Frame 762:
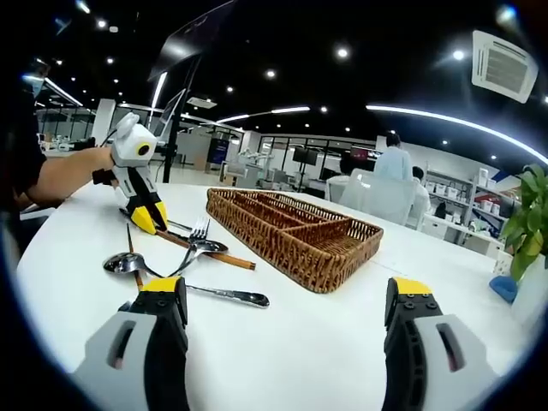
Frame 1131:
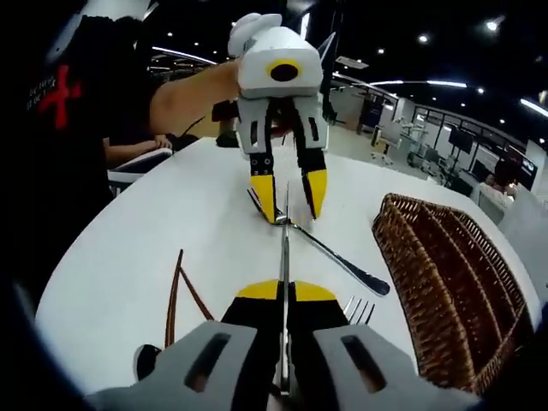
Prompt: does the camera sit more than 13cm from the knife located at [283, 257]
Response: Yep.

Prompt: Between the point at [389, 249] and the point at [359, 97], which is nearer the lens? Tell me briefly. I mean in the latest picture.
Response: Looks like the point at [389, 249].

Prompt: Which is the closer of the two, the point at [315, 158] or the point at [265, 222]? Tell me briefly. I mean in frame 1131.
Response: It looks like the point at [315, 158] is nearer.

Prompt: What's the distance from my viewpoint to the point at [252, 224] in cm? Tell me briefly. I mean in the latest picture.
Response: I'd estimate 20.8cm.

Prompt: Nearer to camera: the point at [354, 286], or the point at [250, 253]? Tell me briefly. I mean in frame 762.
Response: Should be the point at [354, 286].

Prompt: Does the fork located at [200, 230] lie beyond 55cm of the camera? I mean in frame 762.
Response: Nope.

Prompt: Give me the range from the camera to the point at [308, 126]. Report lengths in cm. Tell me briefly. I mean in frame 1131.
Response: 16.6cm, roughly.

